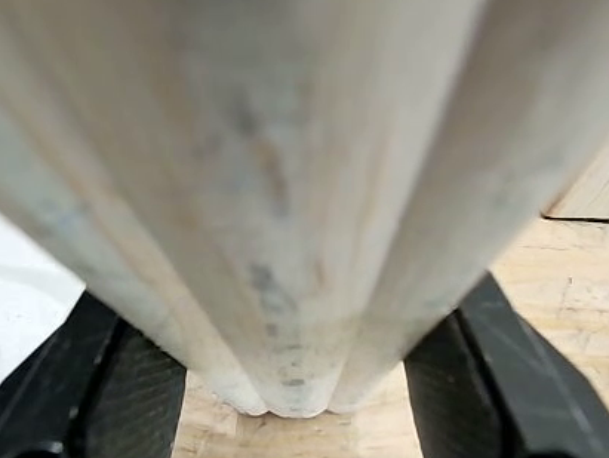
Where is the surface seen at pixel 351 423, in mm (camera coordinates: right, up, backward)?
(13, -51, -120)

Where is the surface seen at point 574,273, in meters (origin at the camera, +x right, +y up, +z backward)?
(0.104, -0.017, -0.176)

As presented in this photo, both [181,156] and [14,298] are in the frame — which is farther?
[14,298]

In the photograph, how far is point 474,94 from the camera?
0.04m

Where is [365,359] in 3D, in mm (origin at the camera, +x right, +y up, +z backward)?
(10, -22, -76)

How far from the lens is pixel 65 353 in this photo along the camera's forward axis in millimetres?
62

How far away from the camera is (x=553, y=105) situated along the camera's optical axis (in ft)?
0.13

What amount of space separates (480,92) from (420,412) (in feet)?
0.19

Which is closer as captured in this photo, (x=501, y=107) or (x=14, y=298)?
(x=501, y=107)

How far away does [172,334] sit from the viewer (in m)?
0.07

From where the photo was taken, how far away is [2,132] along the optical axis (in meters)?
0.04

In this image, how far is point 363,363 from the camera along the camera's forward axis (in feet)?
0.26

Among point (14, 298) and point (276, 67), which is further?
point (14, 298)

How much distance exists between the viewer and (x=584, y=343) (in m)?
0.16

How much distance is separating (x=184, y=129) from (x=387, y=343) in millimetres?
49

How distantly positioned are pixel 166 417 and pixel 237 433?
0.05 metres

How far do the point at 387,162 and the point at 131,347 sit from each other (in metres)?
0.04

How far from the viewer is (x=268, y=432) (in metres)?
0.12

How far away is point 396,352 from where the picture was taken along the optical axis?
7.7 cm

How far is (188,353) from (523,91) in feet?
0.20
